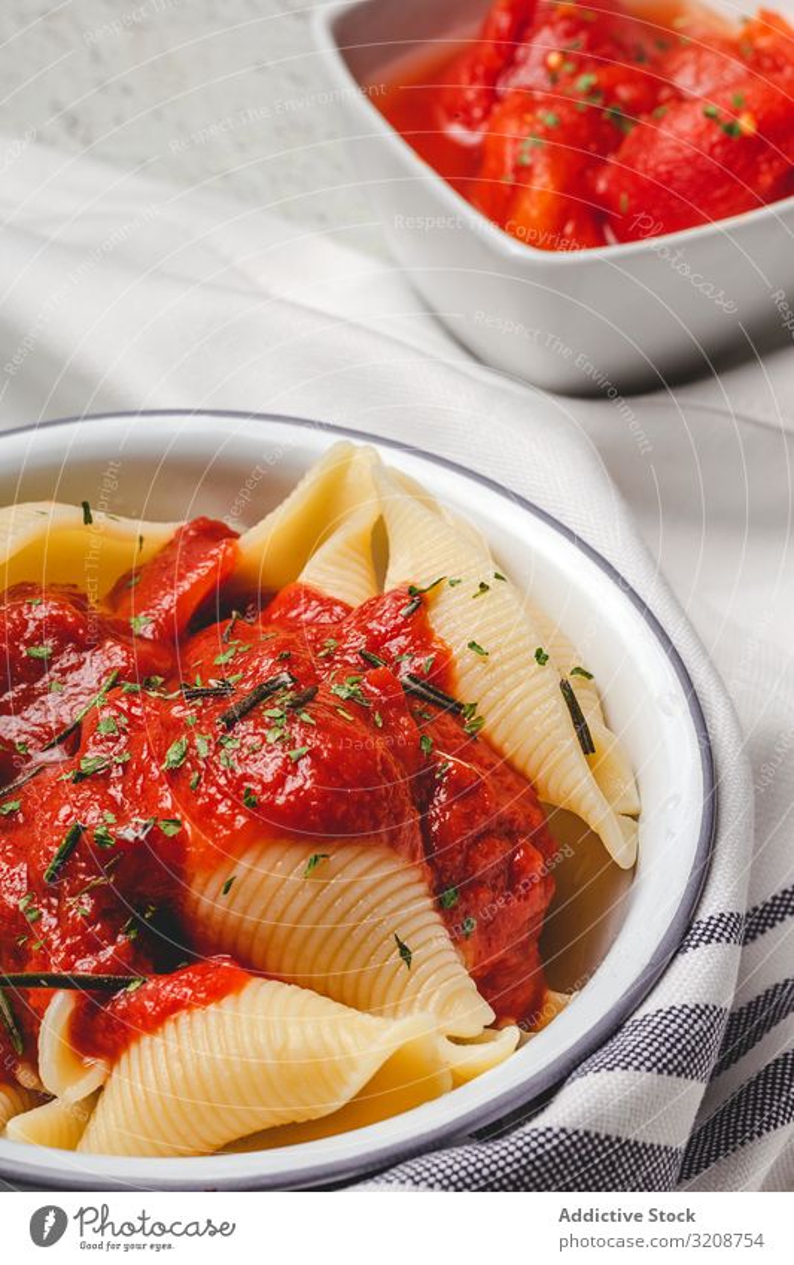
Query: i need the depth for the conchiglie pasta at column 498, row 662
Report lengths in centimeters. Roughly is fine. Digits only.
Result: 30
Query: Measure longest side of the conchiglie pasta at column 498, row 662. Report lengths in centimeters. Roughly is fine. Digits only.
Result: 6
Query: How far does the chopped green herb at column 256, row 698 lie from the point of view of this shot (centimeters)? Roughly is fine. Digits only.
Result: 27
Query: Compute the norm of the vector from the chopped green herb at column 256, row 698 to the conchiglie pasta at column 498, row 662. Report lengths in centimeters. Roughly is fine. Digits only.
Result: 4
